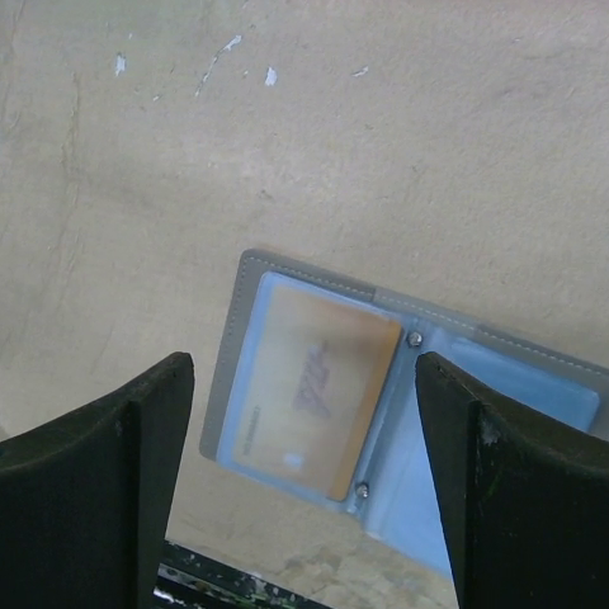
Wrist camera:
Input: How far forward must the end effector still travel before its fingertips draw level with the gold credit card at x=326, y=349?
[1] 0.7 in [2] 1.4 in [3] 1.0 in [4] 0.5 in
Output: [2]
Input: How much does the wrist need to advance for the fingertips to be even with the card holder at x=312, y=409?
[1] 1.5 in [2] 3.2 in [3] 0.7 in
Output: [3]
